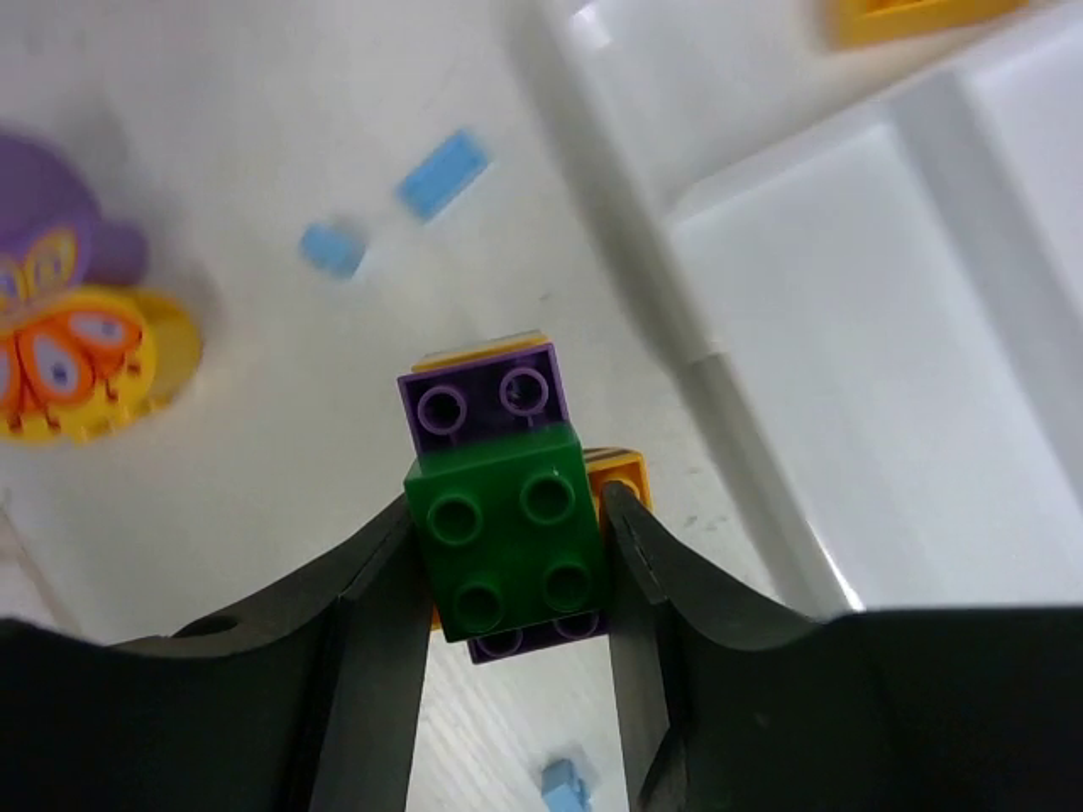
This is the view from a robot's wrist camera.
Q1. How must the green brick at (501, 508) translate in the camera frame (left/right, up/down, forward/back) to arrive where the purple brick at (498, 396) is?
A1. Left: 0.2 cm, up: 2.0 cm, forward: 1.6 cm.

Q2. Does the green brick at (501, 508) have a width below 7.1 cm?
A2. Yes.

